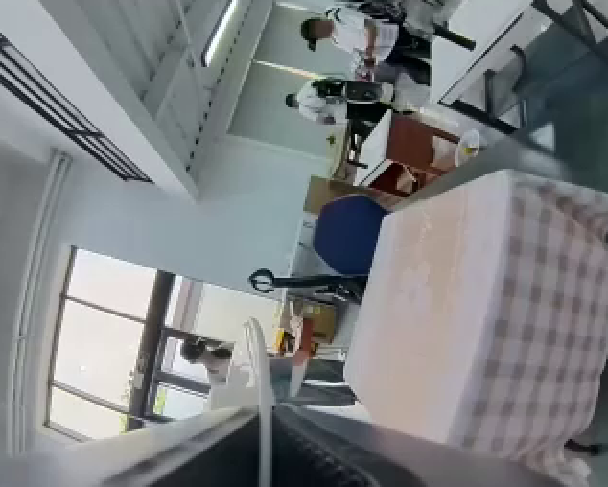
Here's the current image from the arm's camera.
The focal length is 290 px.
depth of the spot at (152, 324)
397 centimetres.
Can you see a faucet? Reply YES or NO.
NO.
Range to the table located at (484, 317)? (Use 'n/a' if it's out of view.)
45 centimetres.
